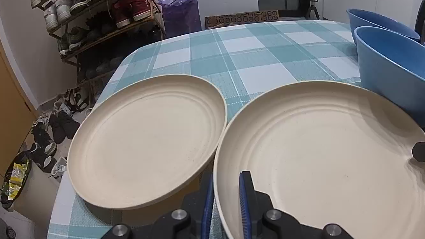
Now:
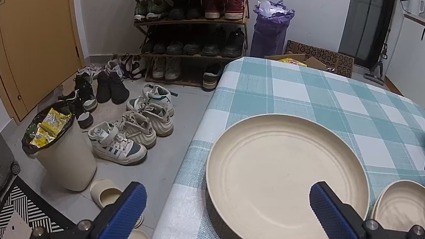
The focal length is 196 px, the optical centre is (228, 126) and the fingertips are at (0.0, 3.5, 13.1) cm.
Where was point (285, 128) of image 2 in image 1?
[148, 92]
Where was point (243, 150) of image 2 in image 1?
[105, 127]
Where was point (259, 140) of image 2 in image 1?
[122, 112]
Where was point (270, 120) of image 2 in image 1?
[131, 90]
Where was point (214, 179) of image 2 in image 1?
[73, 163]
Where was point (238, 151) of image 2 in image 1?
[101, 130]
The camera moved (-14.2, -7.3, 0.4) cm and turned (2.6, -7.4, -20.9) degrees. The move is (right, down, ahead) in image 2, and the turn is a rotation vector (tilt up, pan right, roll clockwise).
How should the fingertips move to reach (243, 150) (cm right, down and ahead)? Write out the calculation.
In image 1: (105, 127)
Lens distortion: too large to triangulate
Depth by eye: about 24.2 cm
Right of the camera = (x - centre x) * depth / focal length = (243 - 228) * 24.2 / 196 = 1.9 cm
Down from the camera = (y - centre y) * depth / focal length = (150 - 126) * 24.2 / 196 = 3.0 cm
Offset = (right, down, depth) - fingertips = (1.9, 3.0, 24.2) - (0.0, 3.5, 13.1) = (1.9, -0.5, 11.1) cm
Between the fingers? no
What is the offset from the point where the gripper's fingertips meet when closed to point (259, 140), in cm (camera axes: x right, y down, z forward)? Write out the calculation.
In image 1: (122, 112)
Lens distortion: too large to triangulate
Depth by eye: about 25.6 cm
Right of the camera: about 4.2 cm
Down from the camera: about 1.9 cm
Offset = (right, down, depth) - fingertips = (4.2, 1.9, 25.6) - (0.0, 3.5, 13.1) = (4.2, -1.6, 12.5) cm
Between the fingers? no
